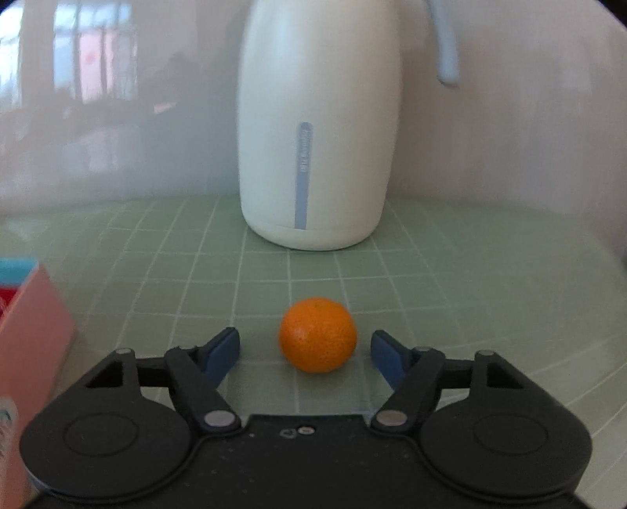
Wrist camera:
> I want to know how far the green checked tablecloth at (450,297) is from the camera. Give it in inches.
7.7 in
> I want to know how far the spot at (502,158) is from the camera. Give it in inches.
12.5 in
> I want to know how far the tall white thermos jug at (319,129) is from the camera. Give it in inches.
7.3 in
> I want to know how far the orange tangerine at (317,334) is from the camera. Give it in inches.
5.4 in
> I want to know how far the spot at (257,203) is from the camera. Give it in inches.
9.4 in
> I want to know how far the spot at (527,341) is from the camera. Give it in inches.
6.4 in
